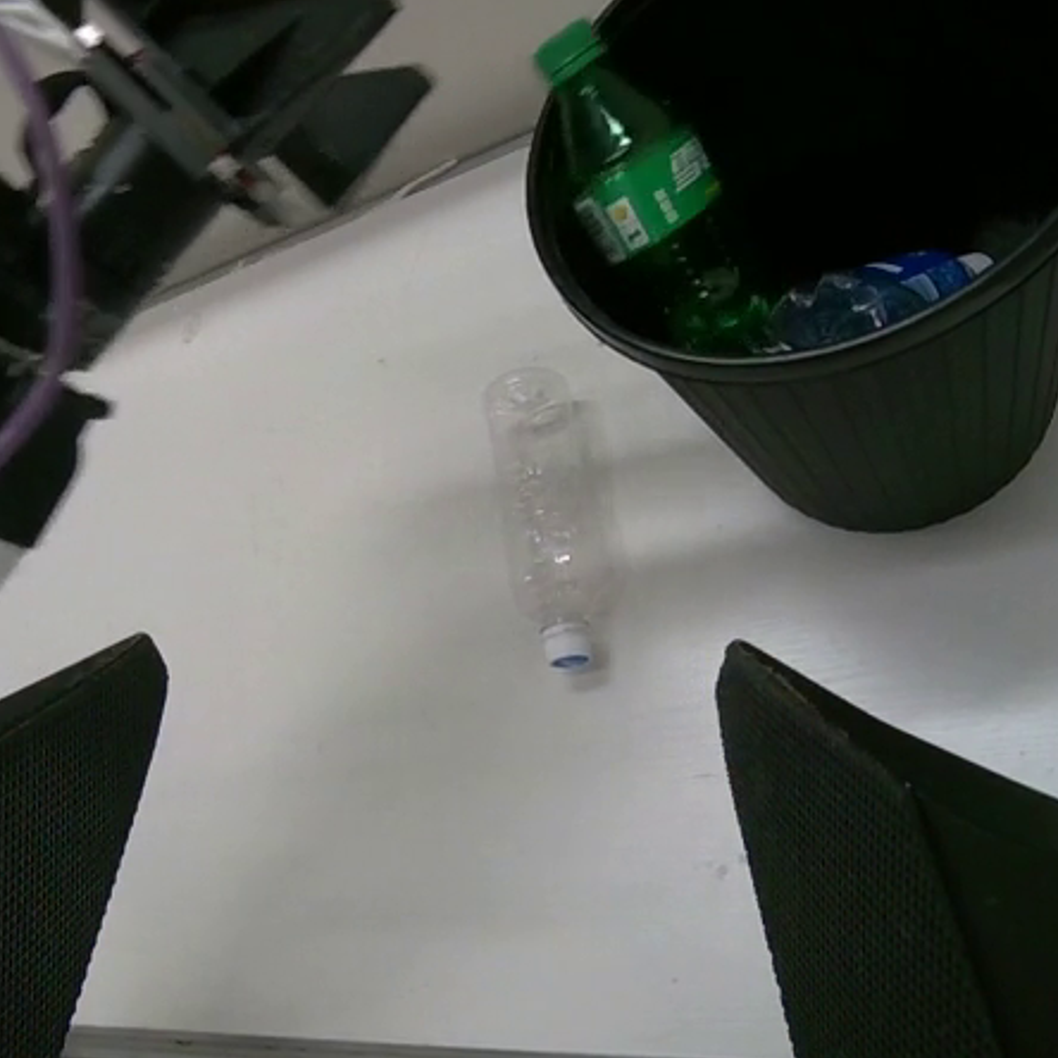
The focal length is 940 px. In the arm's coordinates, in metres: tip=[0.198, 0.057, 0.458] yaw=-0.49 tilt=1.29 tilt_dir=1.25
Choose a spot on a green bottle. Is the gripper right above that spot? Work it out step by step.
Green bottle: pixel (644, 175)
Spot straight below the gripper: (871, 823)
Gap right in the picture ≈ -0.024 m
Gap up in the picture ≈ 0.260 m
Picture right, in the arm's axes = (cos(yaw), sin(yaw)) = (cos(-0.49), sin(-0.49)) = (0.882, -0.471)
Picture up, in the arm's axes = (-sin(yaw), cos(yaw)) = (0.471, 0.882)
Move = gap right × picture right + gap up × picture up = -0.024 × (0.882, -0.471) + 0.260 × (0.471, 0.882) = (0.101, 0.241) m
New position = tip + move = (0.198, 0.057) + (0.101, 0.241) = (0.299, 0.298) m
Length of the move = √(0.101² + 0.241²) = 0.261 m
Lined up (within 0.02 m)? 0.261 ≥ 0.02, so no
